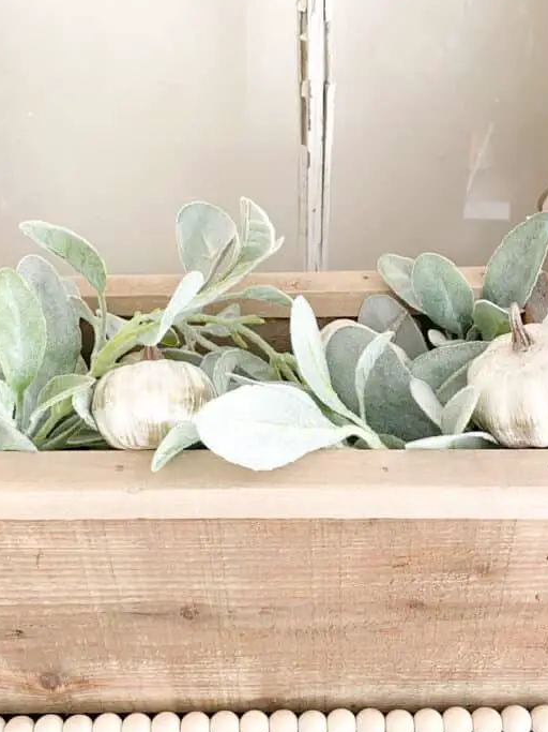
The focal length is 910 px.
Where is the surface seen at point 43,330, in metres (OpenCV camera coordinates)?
(-0.10, -0.01, 0.38)

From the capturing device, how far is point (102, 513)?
0.34 meters

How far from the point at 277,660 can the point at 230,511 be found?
94 millimetres

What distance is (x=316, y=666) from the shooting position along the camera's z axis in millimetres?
397

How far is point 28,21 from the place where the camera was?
1.94 feet

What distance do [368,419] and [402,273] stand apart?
0.32 ft

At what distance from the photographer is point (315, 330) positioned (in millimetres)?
373

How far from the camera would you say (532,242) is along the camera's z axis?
431 mm

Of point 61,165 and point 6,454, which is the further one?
point 61,165

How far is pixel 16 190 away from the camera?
66cm

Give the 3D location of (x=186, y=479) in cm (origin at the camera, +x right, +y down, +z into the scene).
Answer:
(-3, 4, 34)

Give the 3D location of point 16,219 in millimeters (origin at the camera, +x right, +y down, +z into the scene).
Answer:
(-190, -108, 675)

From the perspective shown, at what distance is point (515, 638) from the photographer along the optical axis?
0.38 m

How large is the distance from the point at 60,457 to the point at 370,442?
0.41 feet

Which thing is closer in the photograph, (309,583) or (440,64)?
(309,583)

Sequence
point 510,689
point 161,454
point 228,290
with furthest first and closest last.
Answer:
point 228,290
point 510,689
point 161,454

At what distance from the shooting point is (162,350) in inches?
16.8

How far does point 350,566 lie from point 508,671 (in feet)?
0.33

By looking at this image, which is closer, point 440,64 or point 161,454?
point 161,454

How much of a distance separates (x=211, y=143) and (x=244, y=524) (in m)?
0.36

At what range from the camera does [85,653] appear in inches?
15.4

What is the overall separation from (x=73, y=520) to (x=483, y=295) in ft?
0.74

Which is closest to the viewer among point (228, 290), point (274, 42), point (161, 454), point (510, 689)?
point (161, 454)
